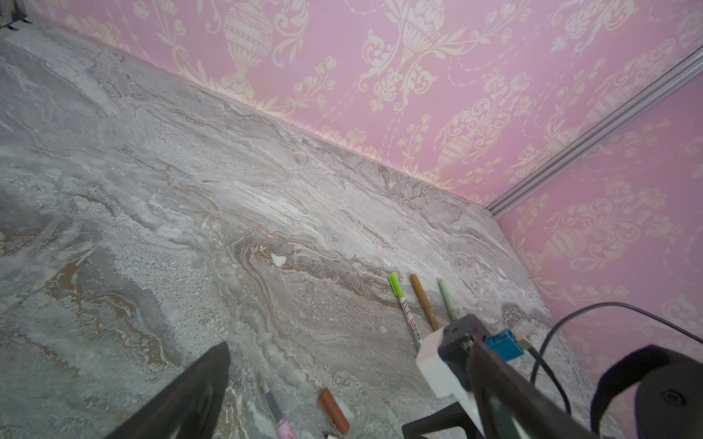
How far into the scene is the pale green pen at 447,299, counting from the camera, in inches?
18.1 in.
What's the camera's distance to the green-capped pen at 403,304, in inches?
15.6 in.
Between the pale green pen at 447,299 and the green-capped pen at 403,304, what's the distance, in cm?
11.5 cm.
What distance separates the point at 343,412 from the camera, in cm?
27.0 cm.
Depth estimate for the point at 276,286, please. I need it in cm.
31.5 cm.
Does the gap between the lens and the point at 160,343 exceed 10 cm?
Yes.
